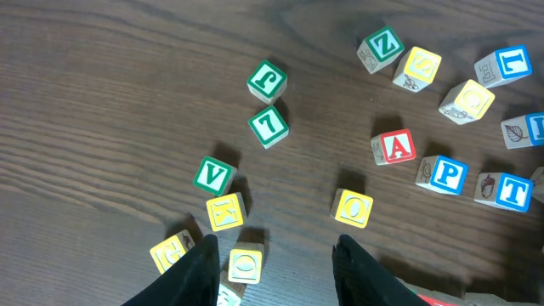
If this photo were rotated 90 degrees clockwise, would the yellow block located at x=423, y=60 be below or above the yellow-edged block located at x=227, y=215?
below
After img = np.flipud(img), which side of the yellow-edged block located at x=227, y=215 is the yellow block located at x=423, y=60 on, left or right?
right
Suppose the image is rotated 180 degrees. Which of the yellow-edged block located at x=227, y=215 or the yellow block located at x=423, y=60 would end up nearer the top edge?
the yellow-edged block
